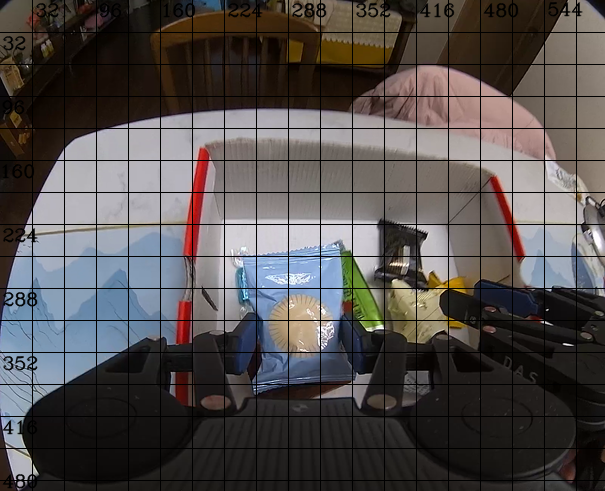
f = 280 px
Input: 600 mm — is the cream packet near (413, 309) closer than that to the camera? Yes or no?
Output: Yes
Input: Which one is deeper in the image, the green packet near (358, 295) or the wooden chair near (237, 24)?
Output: The wooden chair
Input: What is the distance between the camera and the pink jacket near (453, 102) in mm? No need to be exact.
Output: 519 mm
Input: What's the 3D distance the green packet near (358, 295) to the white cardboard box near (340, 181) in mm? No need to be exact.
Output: 105 mm
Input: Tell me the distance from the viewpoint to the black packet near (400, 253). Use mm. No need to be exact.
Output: 263 mm
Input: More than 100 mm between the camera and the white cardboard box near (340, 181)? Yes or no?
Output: Yes
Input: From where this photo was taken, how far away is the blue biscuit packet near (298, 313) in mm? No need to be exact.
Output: 149 mm
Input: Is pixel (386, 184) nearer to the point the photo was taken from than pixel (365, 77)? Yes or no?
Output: Yes
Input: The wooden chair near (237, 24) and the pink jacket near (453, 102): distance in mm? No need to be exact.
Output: 568 mm
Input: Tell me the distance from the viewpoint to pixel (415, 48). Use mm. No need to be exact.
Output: 1469 mm
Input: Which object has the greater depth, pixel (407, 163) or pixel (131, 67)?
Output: Pixel (131, 67)
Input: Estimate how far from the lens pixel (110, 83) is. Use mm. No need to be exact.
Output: 1505 mm
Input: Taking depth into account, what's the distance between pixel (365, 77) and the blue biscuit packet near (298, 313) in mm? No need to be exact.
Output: 2018 mm
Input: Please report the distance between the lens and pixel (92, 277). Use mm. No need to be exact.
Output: 248 mm
